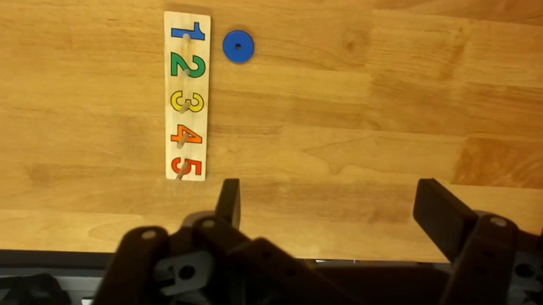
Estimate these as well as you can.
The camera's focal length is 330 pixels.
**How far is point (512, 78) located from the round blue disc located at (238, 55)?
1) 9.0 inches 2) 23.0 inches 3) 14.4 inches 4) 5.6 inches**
3

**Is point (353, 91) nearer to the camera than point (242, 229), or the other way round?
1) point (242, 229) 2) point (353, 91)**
2

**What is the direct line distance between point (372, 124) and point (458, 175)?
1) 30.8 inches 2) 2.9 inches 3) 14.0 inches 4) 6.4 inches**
4

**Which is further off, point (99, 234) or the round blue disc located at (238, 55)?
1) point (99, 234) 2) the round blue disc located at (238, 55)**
1

